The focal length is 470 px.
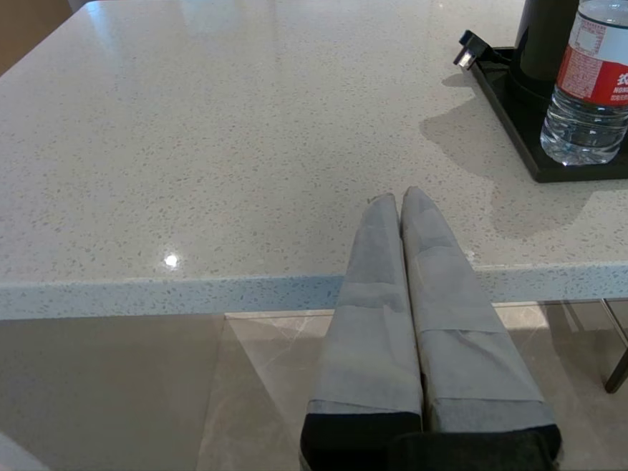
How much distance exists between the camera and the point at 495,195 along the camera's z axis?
0.359 m

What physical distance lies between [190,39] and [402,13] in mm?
297

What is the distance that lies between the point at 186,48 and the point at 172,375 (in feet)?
2.119

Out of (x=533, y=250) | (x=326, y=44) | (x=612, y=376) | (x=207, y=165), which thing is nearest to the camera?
(x=533, y=250)

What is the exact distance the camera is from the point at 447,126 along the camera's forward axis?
1.425ft

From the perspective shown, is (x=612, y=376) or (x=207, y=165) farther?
(x=612, y=376)

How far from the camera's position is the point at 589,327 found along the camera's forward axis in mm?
1233

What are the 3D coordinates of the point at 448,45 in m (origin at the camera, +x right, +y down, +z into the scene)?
(0.169, -0.240, 0.563)

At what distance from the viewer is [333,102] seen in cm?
47.9

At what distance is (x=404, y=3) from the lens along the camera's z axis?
684 millimetres

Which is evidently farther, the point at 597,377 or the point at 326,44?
the point at 597,377

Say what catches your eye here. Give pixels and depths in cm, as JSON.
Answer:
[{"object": "bottle", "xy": [602, 71], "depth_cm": 30.9}]

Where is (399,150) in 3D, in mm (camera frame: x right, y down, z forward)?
(77, -77, 410)

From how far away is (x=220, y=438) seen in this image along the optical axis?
3.773 ft

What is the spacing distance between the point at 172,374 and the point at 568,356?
99.6 cm

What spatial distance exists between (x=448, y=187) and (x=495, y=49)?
23.3 centimetres

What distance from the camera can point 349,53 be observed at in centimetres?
56.3

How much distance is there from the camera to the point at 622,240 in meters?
0.315
